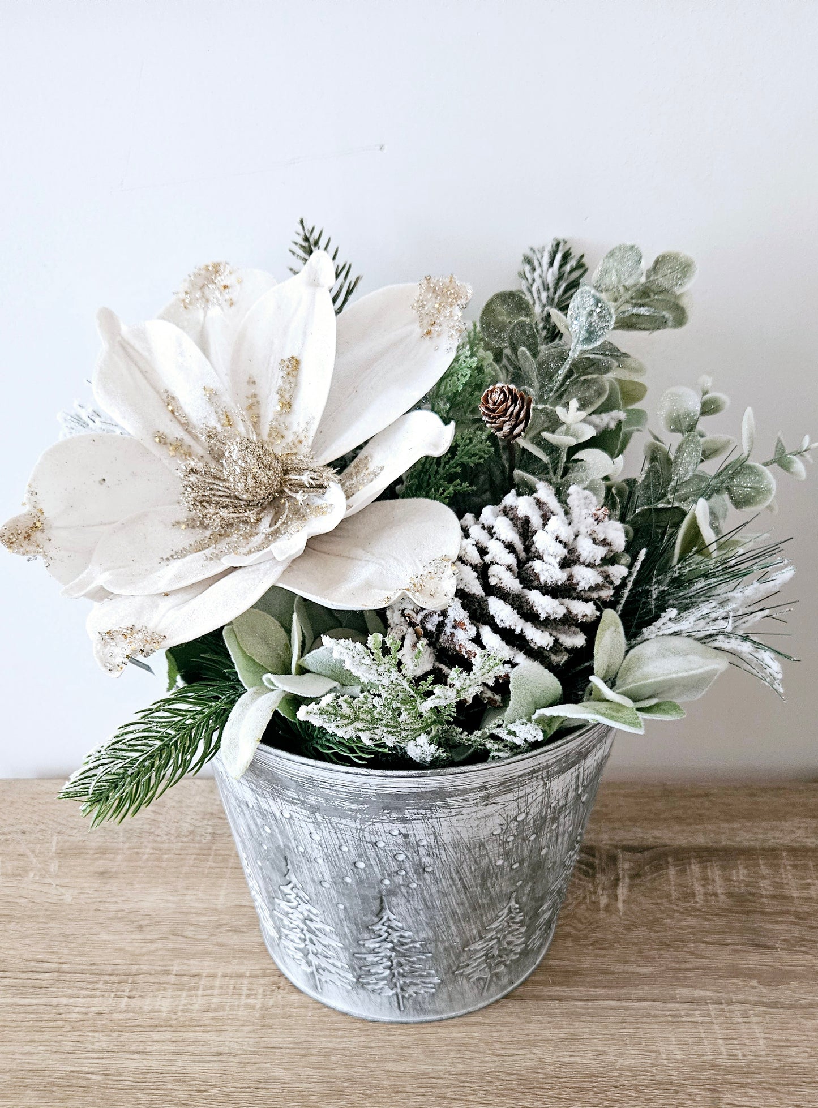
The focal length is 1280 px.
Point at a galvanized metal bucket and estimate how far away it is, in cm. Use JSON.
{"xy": [411, 872], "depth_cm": 50.9}
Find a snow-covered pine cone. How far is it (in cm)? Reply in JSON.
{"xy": [522, 582], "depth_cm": 47.5}
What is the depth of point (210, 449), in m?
0.517
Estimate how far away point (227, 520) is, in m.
0.510
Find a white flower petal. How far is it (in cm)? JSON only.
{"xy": [174, 615], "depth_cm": 48.1}
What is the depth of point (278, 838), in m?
0.528
